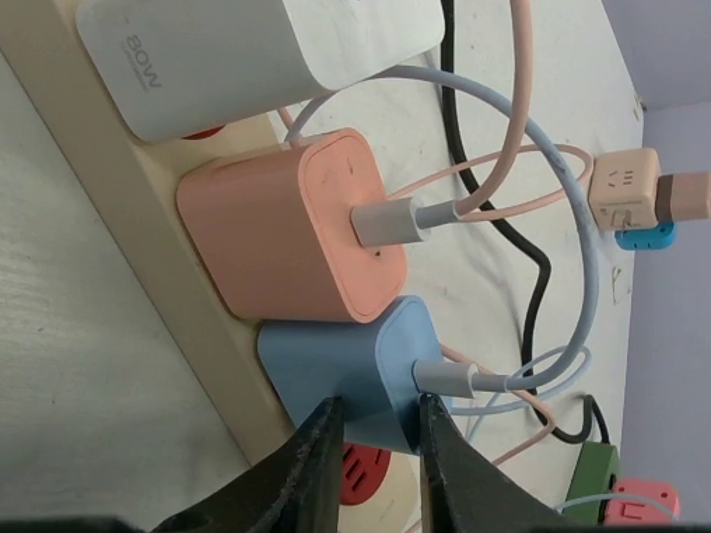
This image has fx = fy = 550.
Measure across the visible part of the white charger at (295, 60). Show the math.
Actual span ~ 6.4 cm
Opposite edges: (93, 60), (405, 60)
Span in pixels = 405 - 93 = 312 px
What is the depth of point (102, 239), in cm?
14.7
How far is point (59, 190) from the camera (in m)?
0.138
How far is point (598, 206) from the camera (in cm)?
52.2
